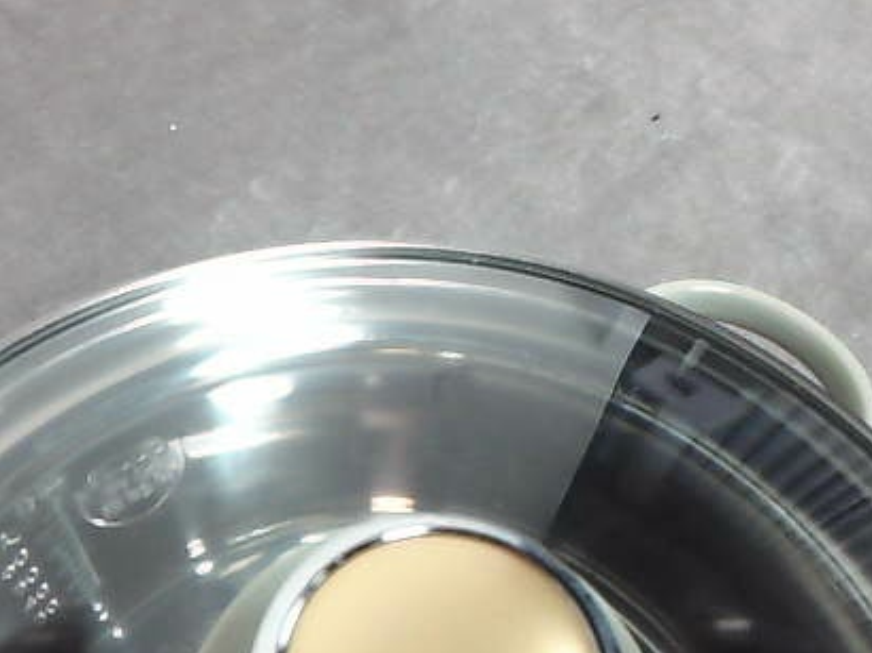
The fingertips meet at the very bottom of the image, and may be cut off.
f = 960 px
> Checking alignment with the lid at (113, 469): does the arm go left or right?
left
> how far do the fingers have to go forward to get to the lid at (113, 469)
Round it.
approx. 7 cm
